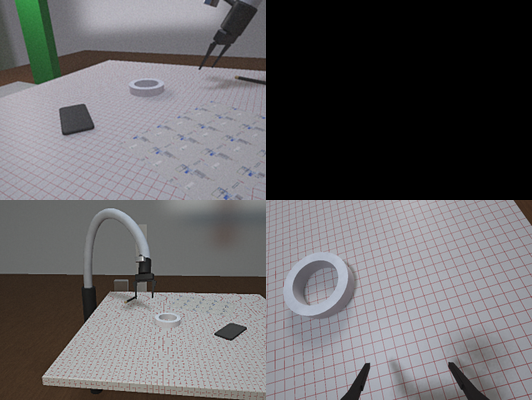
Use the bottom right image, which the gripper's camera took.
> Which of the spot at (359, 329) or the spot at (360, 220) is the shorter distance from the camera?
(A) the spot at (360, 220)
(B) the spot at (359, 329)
B
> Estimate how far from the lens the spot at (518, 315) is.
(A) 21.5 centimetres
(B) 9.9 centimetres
A
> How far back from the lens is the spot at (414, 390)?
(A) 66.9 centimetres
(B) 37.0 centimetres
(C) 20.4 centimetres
C
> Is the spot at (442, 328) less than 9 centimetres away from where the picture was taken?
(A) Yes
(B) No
B
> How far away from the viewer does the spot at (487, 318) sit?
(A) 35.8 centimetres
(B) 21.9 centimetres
B
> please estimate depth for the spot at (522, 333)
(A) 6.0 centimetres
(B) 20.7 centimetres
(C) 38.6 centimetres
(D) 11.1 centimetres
B
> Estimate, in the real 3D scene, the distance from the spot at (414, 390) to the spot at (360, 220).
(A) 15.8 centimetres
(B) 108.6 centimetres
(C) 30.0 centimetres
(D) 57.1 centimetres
C
